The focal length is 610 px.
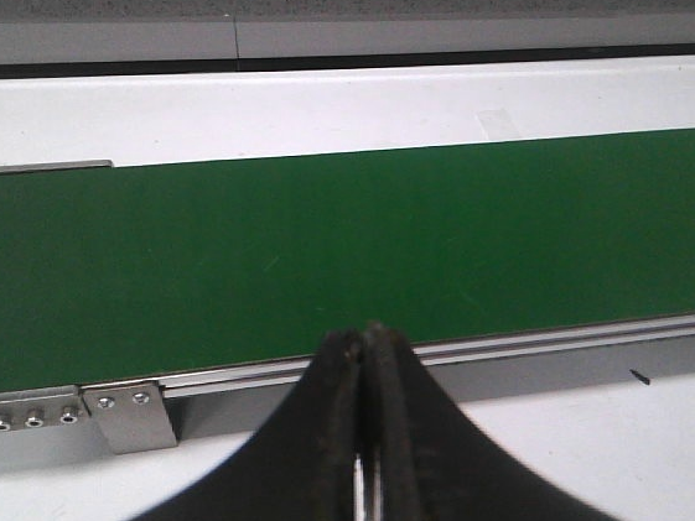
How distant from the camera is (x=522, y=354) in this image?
0.329m

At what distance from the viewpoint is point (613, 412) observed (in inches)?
14.35

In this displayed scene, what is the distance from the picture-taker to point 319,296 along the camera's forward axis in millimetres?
324

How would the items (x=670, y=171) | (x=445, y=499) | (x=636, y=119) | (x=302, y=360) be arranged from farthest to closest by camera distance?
1. (x=636, y=119)
2. (x=670, y=171)
3. (x=302, y=360)
4. (x=445, y=499)

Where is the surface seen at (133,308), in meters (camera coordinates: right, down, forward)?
(-0.109, 0.024, 0.315)

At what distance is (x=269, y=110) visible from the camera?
532 mm

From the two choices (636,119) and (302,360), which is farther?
(636,119)

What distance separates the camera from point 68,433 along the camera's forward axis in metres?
0.342

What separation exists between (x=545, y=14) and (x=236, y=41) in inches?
11.37

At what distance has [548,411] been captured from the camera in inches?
14.32

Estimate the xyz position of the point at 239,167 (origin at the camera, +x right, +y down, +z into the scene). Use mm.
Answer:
(-68, -59, 384)

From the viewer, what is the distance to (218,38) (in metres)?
0.545

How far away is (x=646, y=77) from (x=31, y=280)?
0.571 meters

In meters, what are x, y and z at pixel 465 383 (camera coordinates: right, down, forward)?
(0.072, 0.075, 0.374)

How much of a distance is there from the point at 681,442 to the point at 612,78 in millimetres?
378

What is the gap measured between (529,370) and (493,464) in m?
0.326

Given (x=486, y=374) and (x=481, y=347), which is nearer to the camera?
(x=481, y=347)

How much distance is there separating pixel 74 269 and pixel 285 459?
0.952 feet

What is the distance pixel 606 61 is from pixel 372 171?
36.7 centimetres

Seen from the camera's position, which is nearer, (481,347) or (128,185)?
(481,347)

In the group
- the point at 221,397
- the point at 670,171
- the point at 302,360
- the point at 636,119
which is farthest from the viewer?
the point at 636,119

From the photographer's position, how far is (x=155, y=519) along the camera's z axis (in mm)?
62

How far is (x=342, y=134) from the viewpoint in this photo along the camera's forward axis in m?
0.517
